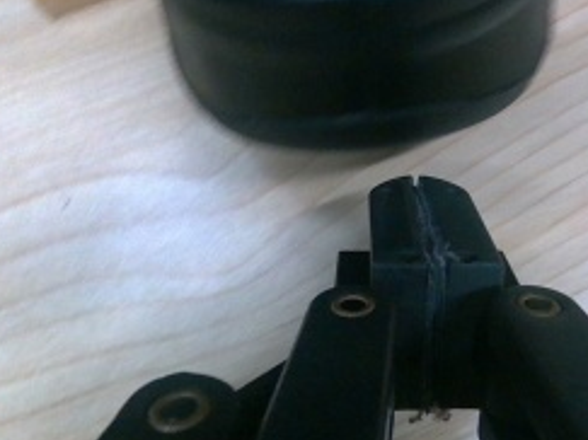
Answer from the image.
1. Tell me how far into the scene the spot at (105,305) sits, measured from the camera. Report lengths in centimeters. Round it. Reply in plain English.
About 13 cm from the camera.
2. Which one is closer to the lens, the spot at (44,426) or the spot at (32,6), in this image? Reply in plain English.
The closer one is the spot at (44,426).
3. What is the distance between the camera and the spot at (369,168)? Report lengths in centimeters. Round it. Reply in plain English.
13 cm, roughly.
